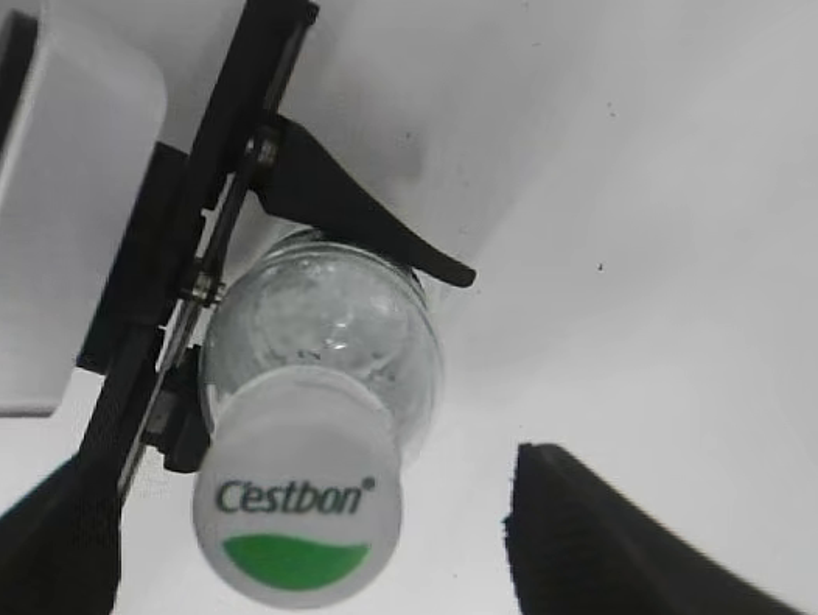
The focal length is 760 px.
Test: the white cap width greater than 0.6 inches? (yes/no)
Yes

Need depth of the white cap from the camera. (Unit: inches)
4.4

